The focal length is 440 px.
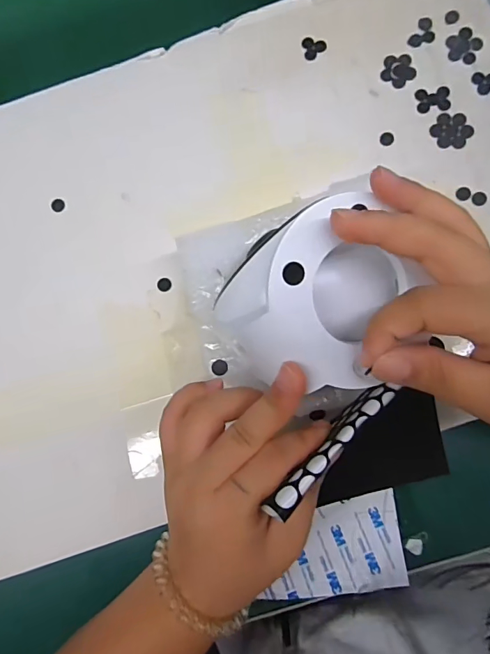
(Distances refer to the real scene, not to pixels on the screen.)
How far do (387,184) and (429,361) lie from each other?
3.01 inches

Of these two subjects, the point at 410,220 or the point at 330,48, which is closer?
the point at 410,220

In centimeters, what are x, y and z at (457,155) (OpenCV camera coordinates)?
(15.8, -12.7, 32.3)

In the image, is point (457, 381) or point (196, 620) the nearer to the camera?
point (457, 381)

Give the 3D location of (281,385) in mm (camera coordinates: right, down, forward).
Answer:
(16, 26, 191)

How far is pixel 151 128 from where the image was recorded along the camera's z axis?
1.175 feet

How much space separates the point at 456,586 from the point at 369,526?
2.35 inches

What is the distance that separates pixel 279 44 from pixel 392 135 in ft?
0.382

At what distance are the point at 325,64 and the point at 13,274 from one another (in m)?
0.293

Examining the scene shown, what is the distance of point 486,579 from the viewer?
254mm

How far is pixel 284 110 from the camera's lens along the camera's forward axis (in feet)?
1.128

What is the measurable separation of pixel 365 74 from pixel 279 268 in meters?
0.244

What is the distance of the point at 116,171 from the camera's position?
13.90 inches

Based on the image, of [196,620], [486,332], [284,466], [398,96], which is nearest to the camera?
[486,332]

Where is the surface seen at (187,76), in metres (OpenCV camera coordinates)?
(-0.045, -0.200, 0.358)

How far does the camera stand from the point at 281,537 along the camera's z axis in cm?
20.5

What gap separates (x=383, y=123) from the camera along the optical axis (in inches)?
13.11

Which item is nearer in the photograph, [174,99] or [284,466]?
[284,466]

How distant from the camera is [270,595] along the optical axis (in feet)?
0.888

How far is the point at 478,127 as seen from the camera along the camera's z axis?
1.066 feet

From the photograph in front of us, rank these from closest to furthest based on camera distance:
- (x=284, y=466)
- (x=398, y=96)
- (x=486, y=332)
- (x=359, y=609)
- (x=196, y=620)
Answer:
(x=486, y=332) → (x=284, y=466) → (x=196, y=620) → (x=359, y=609) → (x=398, y=96)

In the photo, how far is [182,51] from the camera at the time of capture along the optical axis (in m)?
0.357

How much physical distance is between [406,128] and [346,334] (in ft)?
0.679
